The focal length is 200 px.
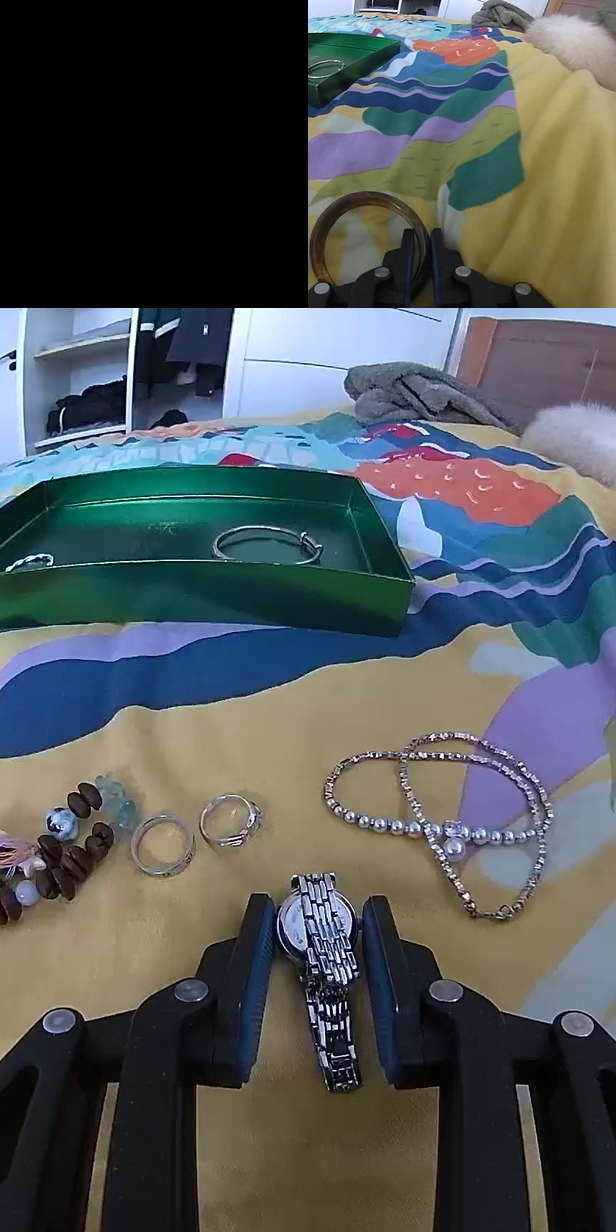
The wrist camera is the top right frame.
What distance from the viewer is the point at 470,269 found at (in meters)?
0.07

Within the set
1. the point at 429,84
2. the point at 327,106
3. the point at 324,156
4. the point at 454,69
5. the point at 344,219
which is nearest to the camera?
the point at 344,219

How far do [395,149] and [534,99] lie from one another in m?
0.12

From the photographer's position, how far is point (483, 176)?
11.0cm

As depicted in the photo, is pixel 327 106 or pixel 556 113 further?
pixel 327 106

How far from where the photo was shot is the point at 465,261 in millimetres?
89

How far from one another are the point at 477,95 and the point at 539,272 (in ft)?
0.55

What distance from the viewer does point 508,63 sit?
238 mm

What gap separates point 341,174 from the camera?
13.0 centimetres

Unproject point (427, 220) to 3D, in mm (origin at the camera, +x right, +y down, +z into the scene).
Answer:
(-23, 45, 126)

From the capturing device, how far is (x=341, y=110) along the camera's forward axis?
0.572ft

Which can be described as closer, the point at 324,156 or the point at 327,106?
the point at 324,156

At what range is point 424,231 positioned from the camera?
107 mm

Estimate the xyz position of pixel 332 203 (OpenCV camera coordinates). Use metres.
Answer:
(-0.083, 0.030, 0.103)

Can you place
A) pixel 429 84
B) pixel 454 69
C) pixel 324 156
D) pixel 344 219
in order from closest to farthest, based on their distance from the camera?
pixel 344 219
pixel 324 156
pixel 429 84
pixel 454 69

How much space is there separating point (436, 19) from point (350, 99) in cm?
100.1

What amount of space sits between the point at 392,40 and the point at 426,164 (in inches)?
12.13

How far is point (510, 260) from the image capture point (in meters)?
0.08

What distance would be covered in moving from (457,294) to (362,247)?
0.237 feet

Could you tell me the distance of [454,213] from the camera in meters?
0.11

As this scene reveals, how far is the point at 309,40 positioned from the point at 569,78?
1.752 ft

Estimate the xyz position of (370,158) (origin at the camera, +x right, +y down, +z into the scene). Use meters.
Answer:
(-0.074, 0.002, 0.148)
